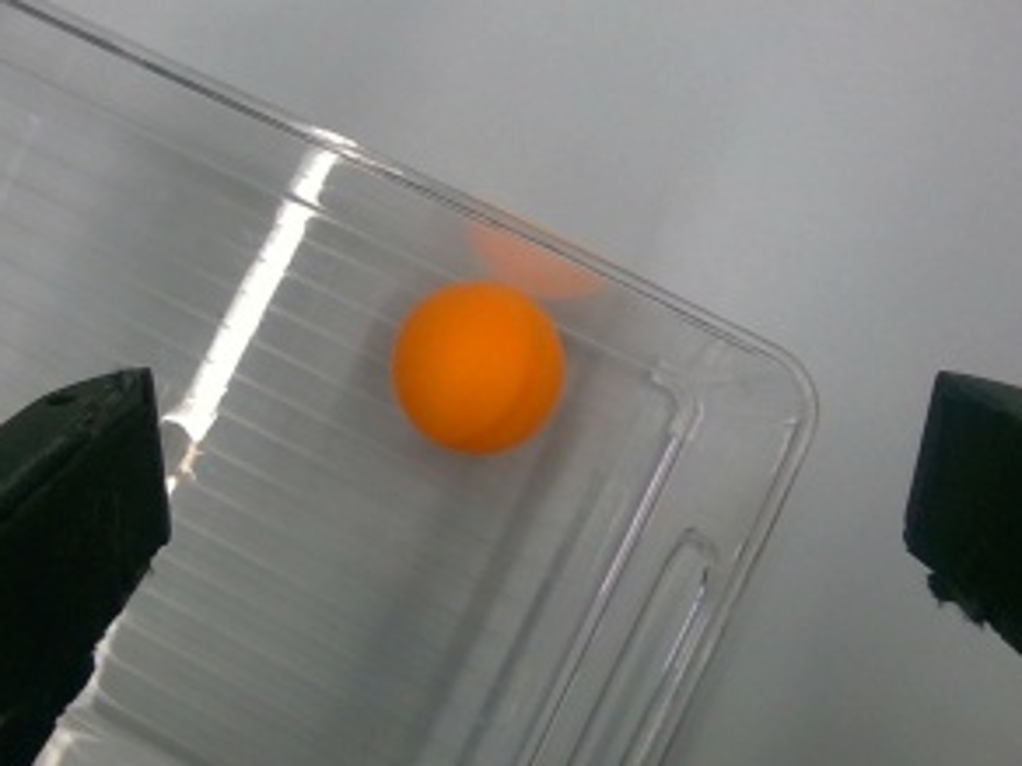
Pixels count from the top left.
Question: Width of the small round orange plastic ball @ (x=477, y=362) please. Answer in cm.
Answer: 3.8 centimeters

Question: The small round orange plastic ball @ (x=477, y=362) is how far from the camera, in cm?
Answer: 16.7 centimeters

